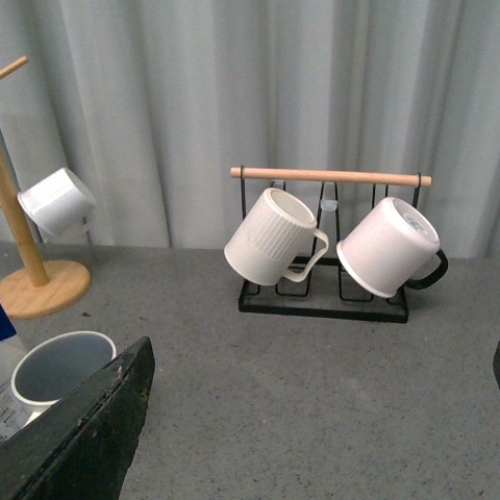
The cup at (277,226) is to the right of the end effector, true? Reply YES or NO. NO
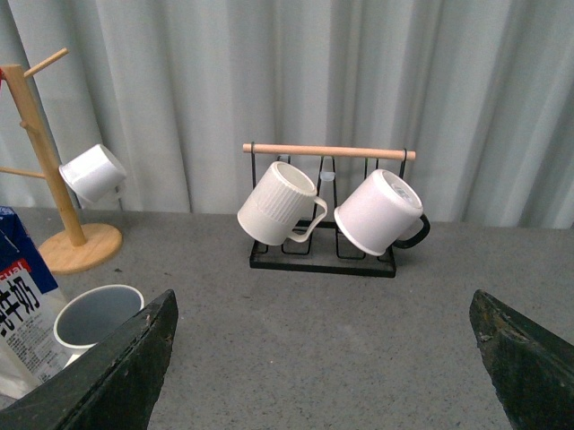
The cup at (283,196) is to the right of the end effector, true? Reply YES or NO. NO
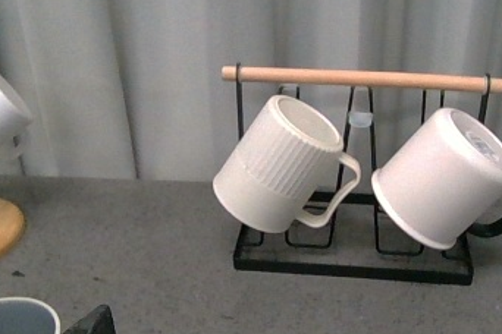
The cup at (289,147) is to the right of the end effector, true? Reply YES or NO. NO
